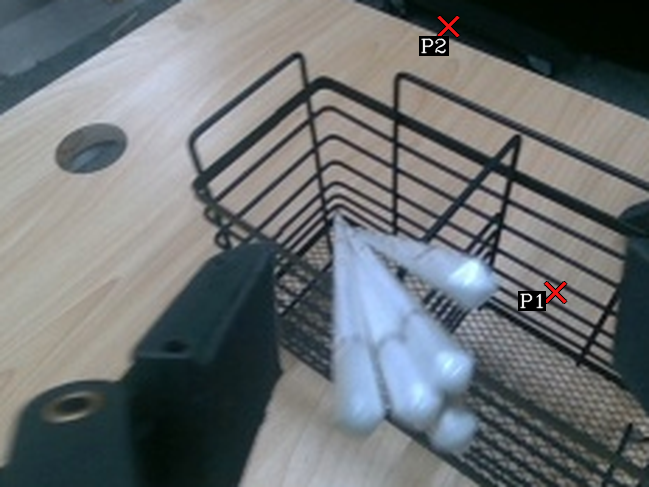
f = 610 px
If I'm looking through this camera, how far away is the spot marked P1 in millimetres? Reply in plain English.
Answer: From the lens, the spot marked P1 is about 344 mm away.
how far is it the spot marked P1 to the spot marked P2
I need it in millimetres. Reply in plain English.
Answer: The direct distance between the spot marked P1 and the spot marked P2 works out to 1276 mm.
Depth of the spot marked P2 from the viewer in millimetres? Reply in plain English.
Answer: In camera coordinates, the spot marked P2 has a depth of 1475 mm.
